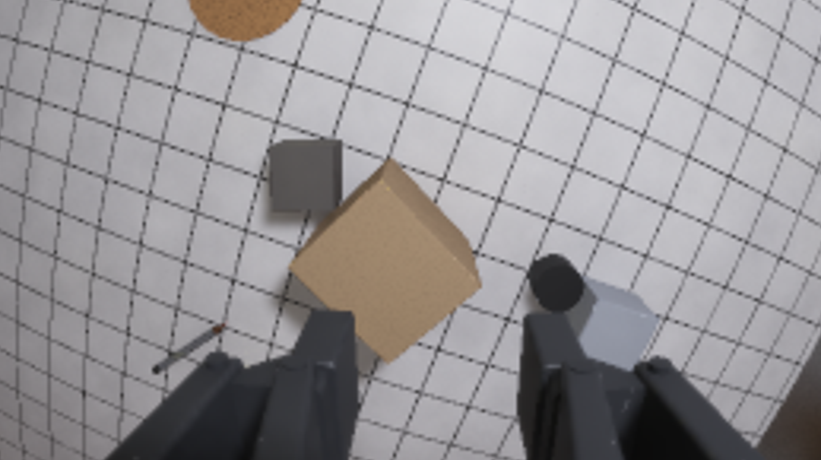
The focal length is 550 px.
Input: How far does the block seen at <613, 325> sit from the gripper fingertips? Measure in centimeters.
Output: About 28.0 cm from the block seen at <613, 325>.
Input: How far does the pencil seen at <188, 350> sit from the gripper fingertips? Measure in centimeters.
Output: About 36.9 cm from the pencil seen at <188, 350>.
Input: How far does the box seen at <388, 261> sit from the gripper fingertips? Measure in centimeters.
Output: About 18.8 cm from the box seen at <388, 261>.
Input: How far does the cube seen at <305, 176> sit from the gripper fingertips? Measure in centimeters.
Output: About 25.2 cm from the cube seen at <305, 176>.
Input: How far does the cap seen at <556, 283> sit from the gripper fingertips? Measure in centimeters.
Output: About 28.1 cm from the cap seen at <556, 283>.
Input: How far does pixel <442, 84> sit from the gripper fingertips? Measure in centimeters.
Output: About 28.9 cm from pixel <442, 84>.
